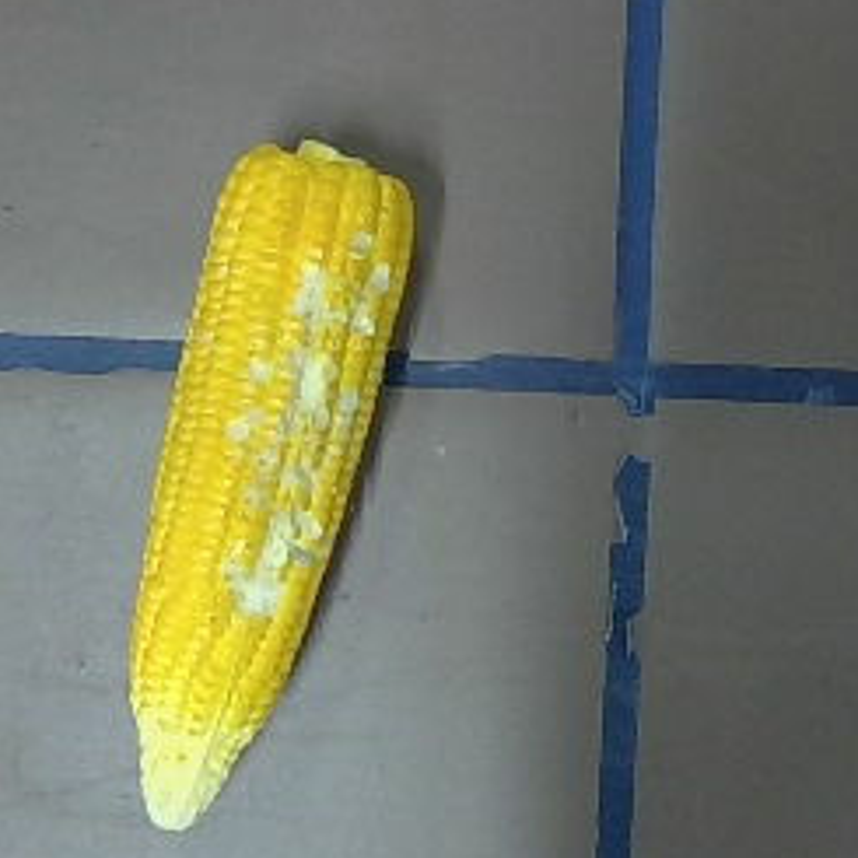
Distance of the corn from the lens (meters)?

0.424

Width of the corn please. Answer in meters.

0.051

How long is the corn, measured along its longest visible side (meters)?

0.191

